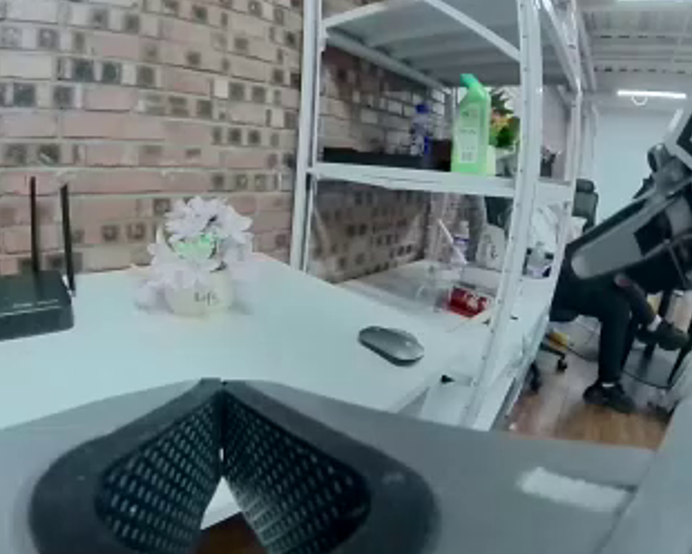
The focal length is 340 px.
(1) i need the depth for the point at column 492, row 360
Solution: 716 mm
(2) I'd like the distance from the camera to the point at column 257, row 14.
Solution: 728 mm
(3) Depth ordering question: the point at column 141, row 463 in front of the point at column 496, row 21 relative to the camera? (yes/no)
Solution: Yes
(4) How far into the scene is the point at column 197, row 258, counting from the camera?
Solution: 473 mm
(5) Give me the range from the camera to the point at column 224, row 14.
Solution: 656 mm
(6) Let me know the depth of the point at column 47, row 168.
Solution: 465 mm
